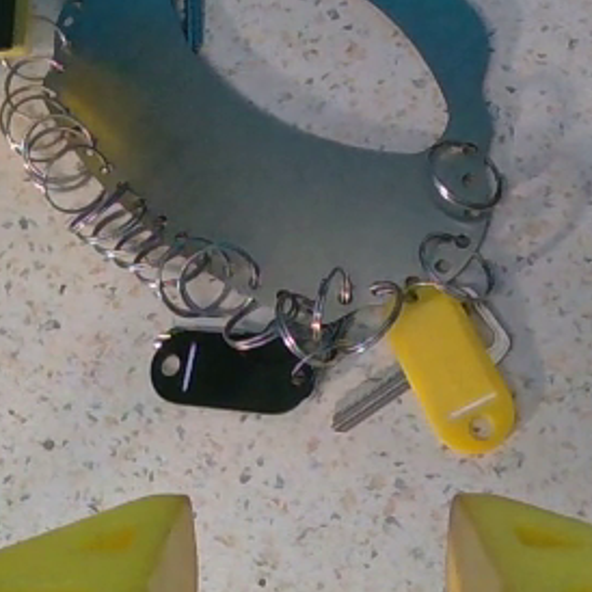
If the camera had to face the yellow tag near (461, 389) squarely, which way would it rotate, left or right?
Right
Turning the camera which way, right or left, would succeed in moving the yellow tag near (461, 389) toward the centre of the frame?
Right
